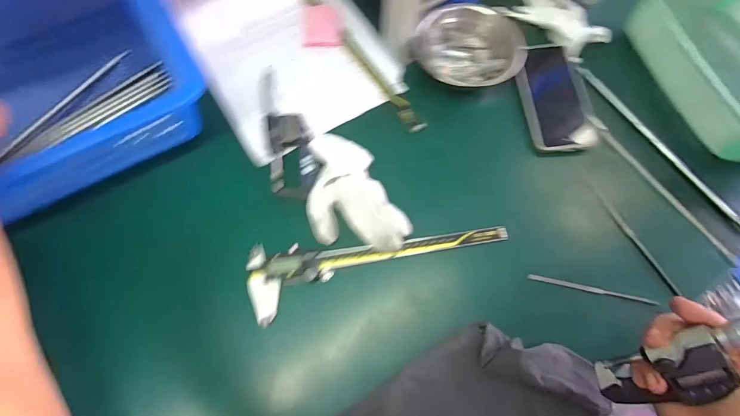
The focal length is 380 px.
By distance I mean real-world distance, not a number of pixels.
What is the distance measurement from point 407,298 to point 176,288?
0.299m

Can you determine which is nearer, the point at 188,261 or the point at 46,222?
the point at 46,222

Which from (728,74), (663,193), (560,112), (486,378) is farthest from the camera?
(728,74)

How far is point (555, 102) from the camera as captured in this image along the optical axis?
1.690 feet

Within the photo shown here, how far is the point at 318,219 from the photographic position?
16.83 inches

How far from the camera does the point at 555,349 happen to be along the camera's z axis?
37.6 centimetres

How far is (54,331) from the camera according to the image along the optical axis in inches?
14.10

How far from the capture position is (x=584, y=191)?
46.6cm

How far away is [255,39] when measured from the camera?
507 mm

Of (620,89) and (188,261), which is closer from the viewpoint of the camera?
(188,261)

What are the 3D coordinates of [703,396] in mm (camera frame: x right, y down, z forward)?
(241, 136, 274)

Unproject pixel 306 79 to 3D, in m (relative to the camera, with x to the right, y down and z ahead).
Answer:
(-0.084, -0.169, 0.499)

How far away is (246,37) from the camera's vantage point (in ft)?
1.657

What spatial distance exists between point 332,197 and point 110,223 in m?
0.244

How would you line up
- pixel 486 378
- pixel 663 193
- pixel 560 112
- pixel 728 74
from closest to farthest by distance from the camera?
pixel 486 378
pixel 663 193
pixel 560 112
pixel 728 74

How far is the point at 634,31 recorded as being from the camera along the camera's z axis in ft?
1.681

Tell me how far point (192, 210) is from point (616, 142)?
0.538 metres

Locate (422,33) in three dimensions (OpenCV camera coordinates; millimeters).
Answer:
(66, -221, 479)

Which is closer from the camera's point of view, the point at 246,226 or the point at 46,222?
the point at 46,222

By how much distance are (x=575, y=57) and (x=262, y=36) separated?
1.371 ft

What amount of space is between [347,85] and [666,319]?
41.1 centimetres

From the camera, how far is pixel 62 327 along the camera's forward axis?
36.3 centimetres

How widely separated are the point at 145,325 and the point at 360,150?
306 millimetres
